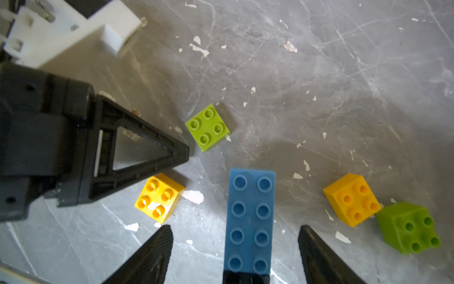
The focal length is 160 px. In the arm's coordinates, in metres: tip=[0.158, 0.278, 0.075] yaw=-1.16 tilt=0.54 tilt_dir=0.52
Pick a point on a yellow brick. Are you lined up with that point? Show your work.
Yellow brick: pixel (160, 196)
Going straight down, the gripper lands at: (233, 232)
Error right in the image ≈ -0.071 m
Error up in the image ≈ 0.008 m
Image right, in the arm's axes = (cos(yaw), sin(yaw)) = (cos(-1.16), sin(-1.16)) = (0.399, -0.917)
Image up, in the arm's axes = (-sin(yaw), cos(yaw)) = (0.917, 0.399)
Move = error right × image right + error up × image up = -0.071 × (0.399, -0.917) + 0.008 × (0.917, 0.399) = (-0.021, 0.068) m
New position = tip + move = (0.158, 0.278) + (-0.021, 0.068) = (0.137, 0.346) m
Length of the move = √((-0.021)² + 0.068²) = 0.071 m
Lined up (within 0.02 m)? 0.071 ≥ 0.02, so no
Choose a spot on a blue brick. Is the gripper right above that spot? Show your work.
Blue brick: pixel (250, 216)
Going straight down, the gripper lands at: (233, 232)
Error right in the image ≈ 0.010 m
Error up in the image ≈ 0.011 m
Image right, in the arm's axes = (cos(yaw), sin(yaw)) = (cos(-1.16), sin(-1.16)) = (0.399, -0.917)
Image up, in the arm's axes = (-sin(yaw), cos(yaw)) = (0.917, 0.399)
Move = error right × image right + error up × image up = 0.010 × (0.399, -0.917) + 0.011 × (0.917, 0.399) = (0.014, -0.005) m
New position = tip + move = (0.158, 0.278) + (0.014, -0.005) = (0.172, 0.273) m
Length of the move = √(0.014² + (-0.005)²) = 0.015 m
Lined up (within 0.02 m)? 0.015 < 0.02, so yes
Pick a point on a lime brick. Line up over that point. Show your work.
Lime brick: pixel (207, 126)
Going straight down, the gripper lands at: (233, 232)
Error right in the image ≈ -0.028 m
Error up in the image ≈ 0.069 m
Image right, in the arm's axes = (cos(yaw), sin(yaw)) = (cos(-1.16), sin(-1.16)) = (0.399, -0.917)
Image up, in the arm's axes = (-sin(yaw), cos(yaw)) = (0.917, 0.399)
Move = error right × image right + error up × image up = -0.028 × (0.399, -0.917) + 0.069 × (0.917, 0.399) = (0.052, 0.053) m
New position = tip + move = (0.158, 0.278) + (0.052, 0.053) = (0.210, 0.331) m
Length of the move = √(0.052² + 0.053²) = 0.074 m
Lined up already (within 0.02 m)? 0.074 ≥ 0.02, so no
